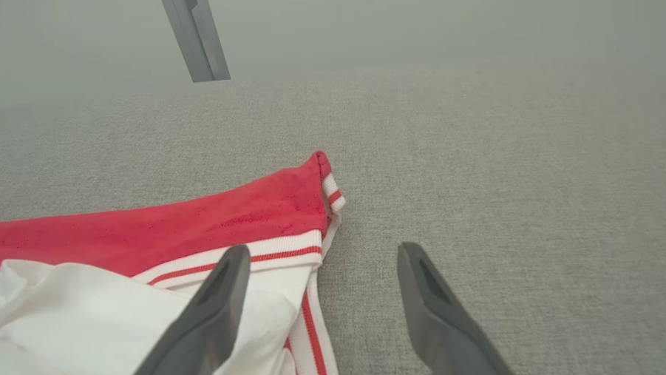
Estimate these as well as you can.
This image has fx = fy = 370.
depth to the surface at (x=450, y=112) (millimetres): 273
far object the surface at (x=508, y=311) vs the surface at (x=130, y=54): surface at (x=130, y=54)
lens-to-surface at (x=131, y=339) distance (millimetres): 124
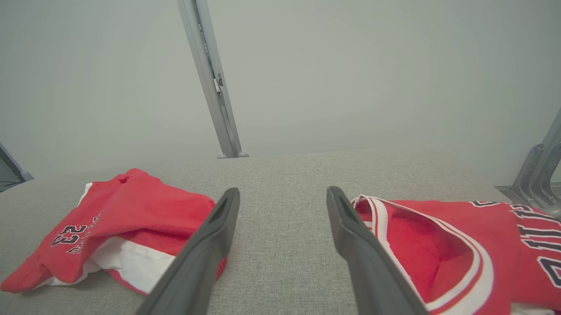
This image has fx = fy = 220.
depth to the surface at (x=40, y=176) (millimetres): 930
far object the surface at (x=302, y=34) vs the surface at (x=285, y=201): surface at (x=302, y=34)
lens-to-surface at (x=159, y=32) distance (millimetres): 583
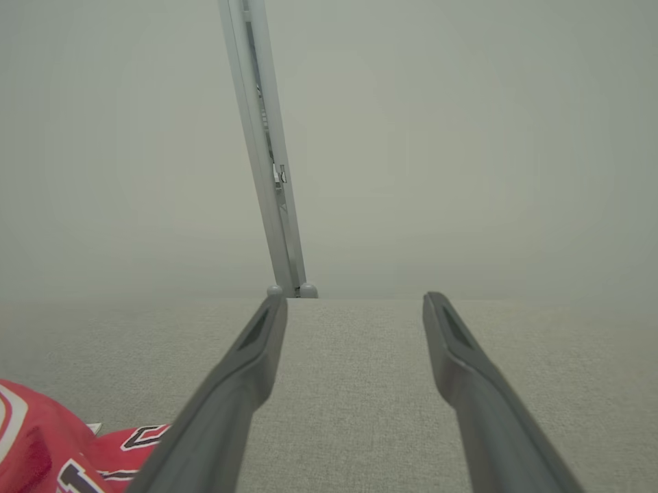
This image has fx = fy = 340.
depth to the surface at (x=401, y=378) (millimetres): 288
far object the surface at (x=239, y=391) vs the surface at (x=513, y=302): surface at (x=513, y=302)
lens-to-surface at (x=105, y=351) distance (millimetres): 375
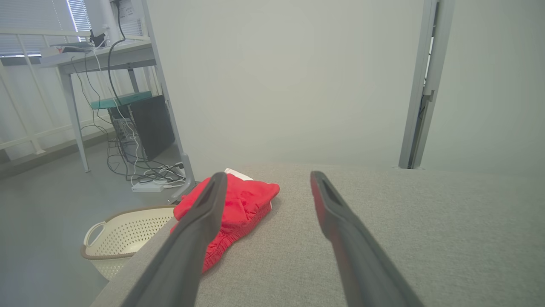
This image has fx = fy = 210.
depth to the surface at (x=437, y=110) (millimetres): 651
far object the surface at (x=39, y=222) vs the surface at (x=389, y=27): surface at (x=39, y=222)
lens-to-surface at (x=492, y=41) distance (millimetres): 532
